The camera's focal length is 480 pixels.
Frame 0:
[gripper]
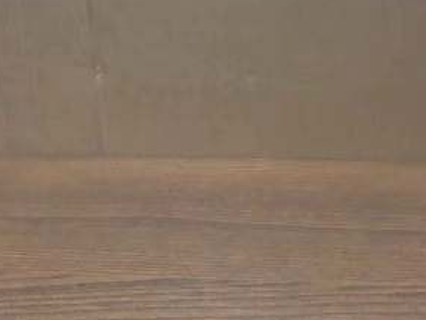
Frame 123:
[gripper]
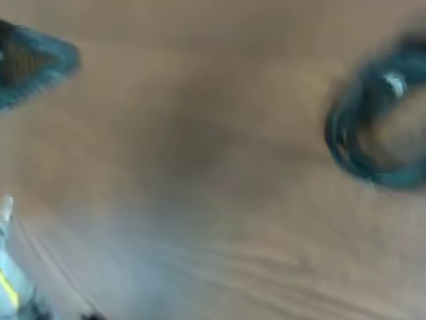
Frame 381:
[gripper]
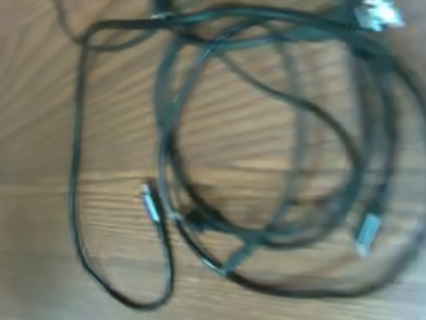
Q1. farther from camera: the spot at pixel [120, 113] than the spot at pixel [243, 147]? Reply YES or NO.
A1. YES.

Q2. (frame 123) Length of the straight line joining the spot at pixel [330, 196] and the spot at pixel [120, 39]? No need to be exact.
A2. 0.43 meters.

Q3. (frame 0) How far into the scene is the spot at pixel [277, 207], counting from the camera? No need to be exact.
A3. 0.51 meters.

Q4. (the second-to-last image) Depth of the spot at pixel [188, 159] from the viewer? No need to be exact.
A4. 0.54 meters.

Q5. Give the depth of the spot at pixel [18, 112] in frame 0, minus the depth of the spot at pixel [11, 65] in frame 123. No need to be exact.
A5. 0.33 meters.

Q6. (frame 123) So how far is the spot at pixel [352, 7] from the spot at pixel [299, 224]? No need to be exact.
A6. 0.18 meters.

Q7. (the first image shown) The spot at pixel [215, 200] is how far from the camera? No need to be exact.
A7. 0.53 meters.

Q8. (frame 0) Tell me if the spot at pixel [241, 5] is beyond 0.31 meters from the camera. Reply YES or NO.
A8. YES.

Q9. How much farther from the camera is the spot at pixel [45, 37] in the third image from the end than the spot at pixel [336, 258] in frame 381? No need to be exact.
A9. 0.33 meters.

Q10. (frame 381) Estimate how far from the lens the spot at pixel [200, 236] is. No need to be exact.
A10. 0.32 meters.

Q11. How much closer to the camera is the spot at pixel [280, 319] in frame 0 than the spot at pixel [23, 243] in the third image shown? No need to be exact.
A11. 0.11 meters.

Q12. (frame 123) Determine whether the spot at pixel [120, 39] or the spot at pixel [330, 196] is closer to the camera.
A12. The spot at pixel [330, 196].

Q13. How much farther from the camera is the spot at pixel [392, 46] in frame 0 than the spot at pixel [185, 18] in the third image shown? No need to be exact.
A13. 0.29 meters.

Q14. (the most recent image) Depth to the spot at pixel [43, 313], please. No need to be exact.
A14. 0.50 meters.

